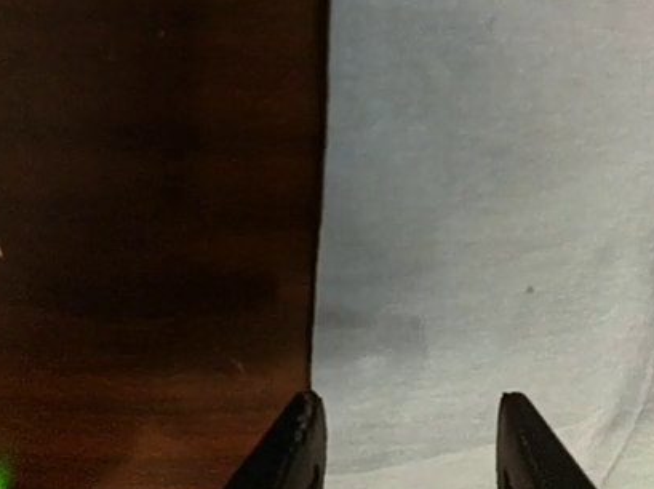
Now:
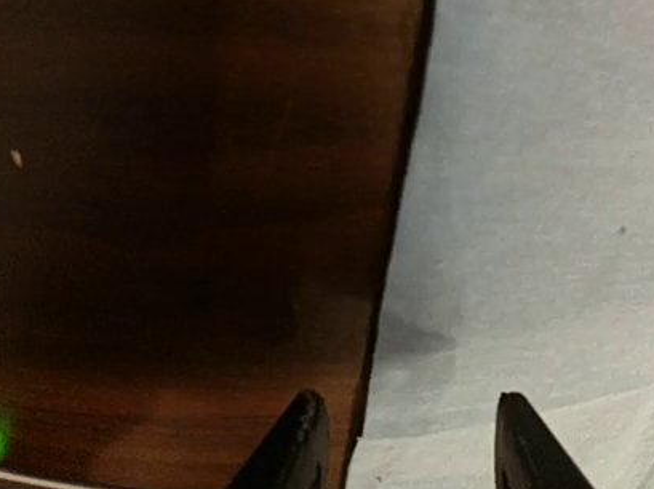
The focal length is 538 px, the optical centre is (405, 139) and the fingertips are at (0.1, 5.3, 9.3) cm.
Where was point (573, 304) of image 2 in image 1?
[488, 356]
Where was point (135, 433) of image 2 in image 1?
[119, 473]
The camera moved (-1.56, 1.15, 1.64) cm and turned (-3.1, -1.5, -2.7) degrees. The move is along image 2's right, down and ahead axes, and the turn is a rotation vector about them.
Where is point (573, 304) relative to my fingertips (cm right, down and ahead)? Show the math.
Same point in image 1: (488, 356)
Lens distortion: large, but it mostly cancels out here
With the camera's turn undone = (488, 356) rotated by (3.1, 1.5, 2.7) degrees = (491, 328)
Parallax in x = 491 − 573 = -82 px
Pixels from centre = 491 − 405 = 86 px
Depth = (focal length × move right − pixels from centre × move ahead) / parallax = (538 × (-1.56) − 86 × 1.64) / (-82) = (-839.28 − 141.04) / (-82) = -980.32 / (-82) = 12.0 cm
Right of the camera ≈ 4.0 cm
Down from the camera ≈ 3.9 cm
Offset = (right, down, depth) − fingertips = (4.0, 3.9, 12.0) − (0.1, 5.3, 9.3) = (3.9, -1.4, 2.7) cm
Would the fingertips close on that exact spot? no
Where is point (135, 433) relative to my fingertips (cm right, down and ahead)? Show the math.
Same point in image 1: (119, 473)
Lens distortion: too large to triangulate
Depth ≈ 10.8 cm
Right of the camera ≈ -6.7 cm
Down from the camera ≈ 7.3 cm
Offset = (right, down, depth) − fingertips = (-6.7, 7.3, 10.8) − (0.1, 5.3, 9.3) = (-6.8, 2.0, 1.5) cm
Would the fingertips close on that exact spot? no
